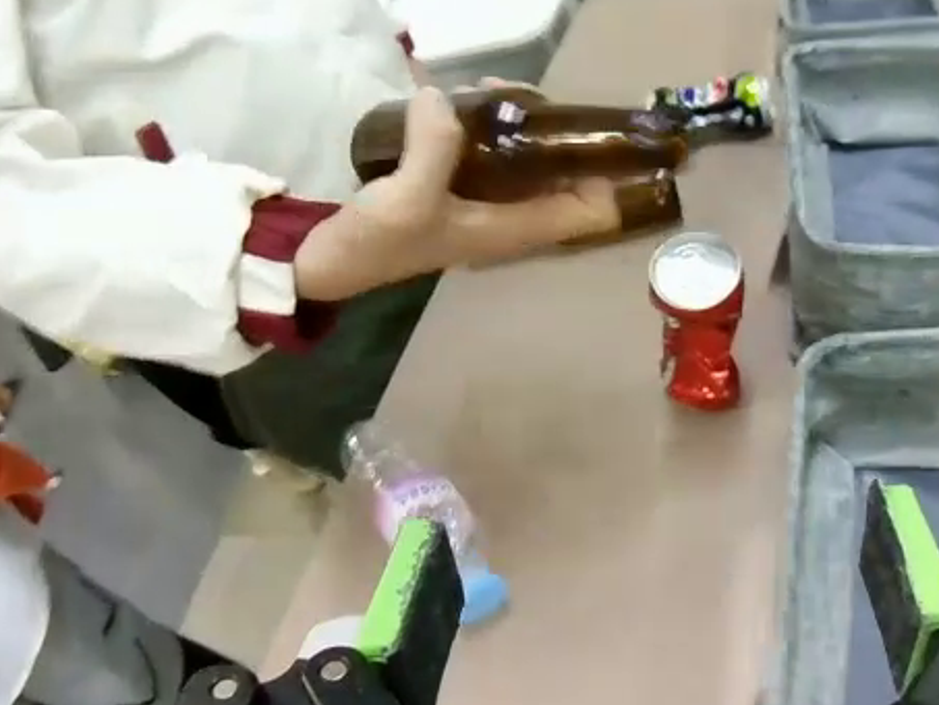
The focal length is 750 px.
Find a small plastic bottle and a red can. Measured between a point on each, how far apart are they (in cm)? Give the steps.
Small plastic bottle: at (409, 490), depth ≈ 44.7 cm
Red can: at (695, 272), depth ≈ 41.0 cm
Difference in the image plane ≈ 21.0 cm
Depth difference = 44.7 - 41.0 = 3.7 cm
Total distance = √(difference in the image plane² + depth difference²) = √(21.0² + 3.7²) = 21.3 cm
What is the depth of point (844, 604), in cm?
35.1
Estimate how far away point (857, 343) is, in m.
0.38
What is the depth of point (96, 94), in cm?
44.5
